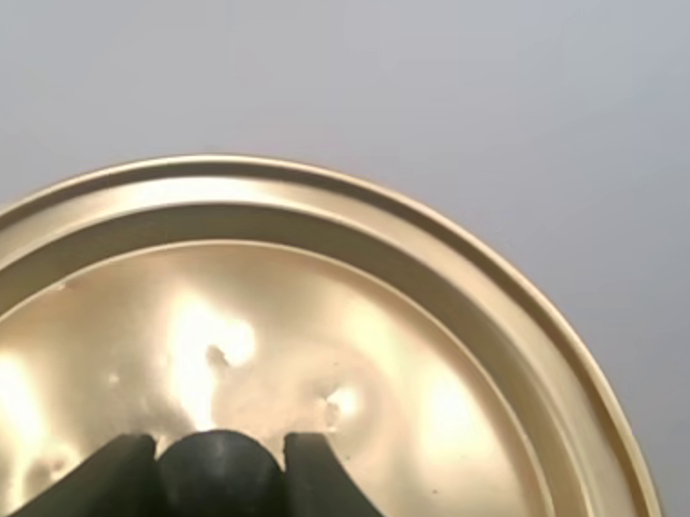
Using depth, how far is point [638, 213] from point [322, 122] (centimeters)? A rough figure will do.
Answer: 18 cm
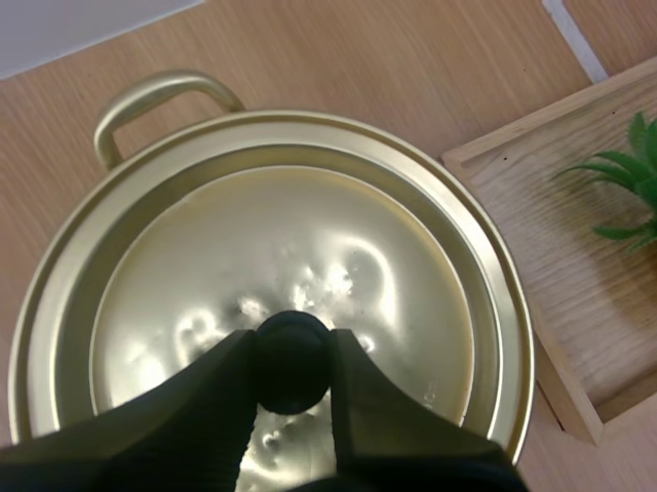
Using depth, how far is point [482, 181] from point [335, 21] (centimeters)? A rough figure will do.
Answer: 13 cm
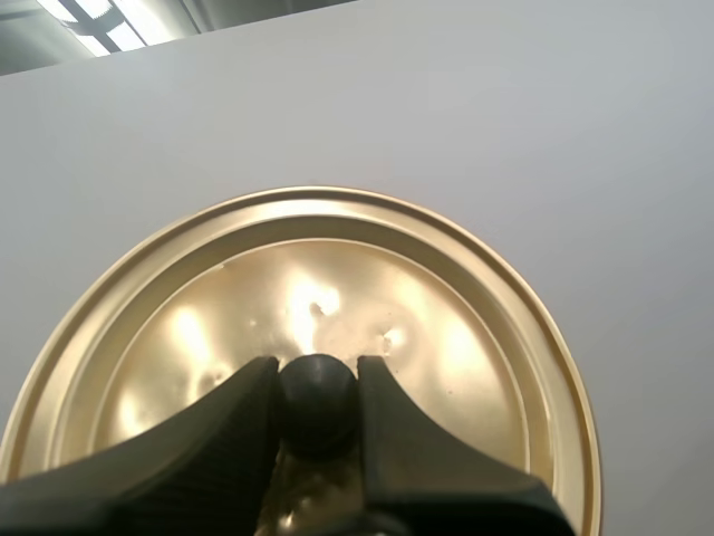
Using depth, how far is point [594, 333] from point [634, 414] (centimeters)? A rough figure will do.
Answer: 8 cm
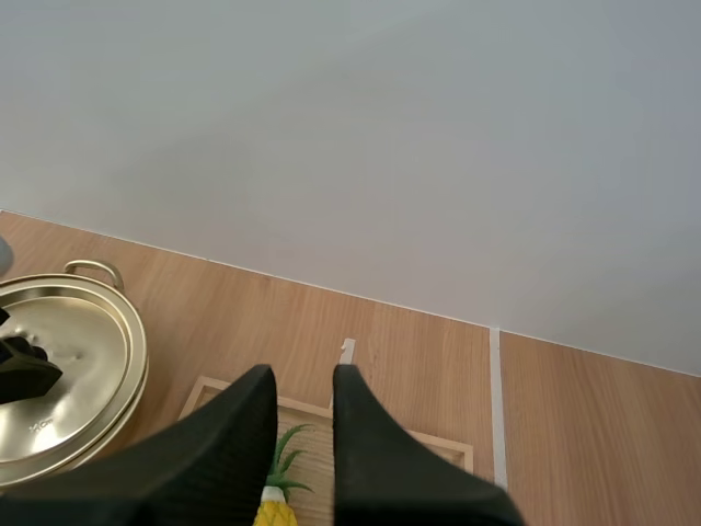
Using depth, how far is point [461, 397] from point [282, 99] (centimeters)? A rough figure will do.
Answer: 33 cm
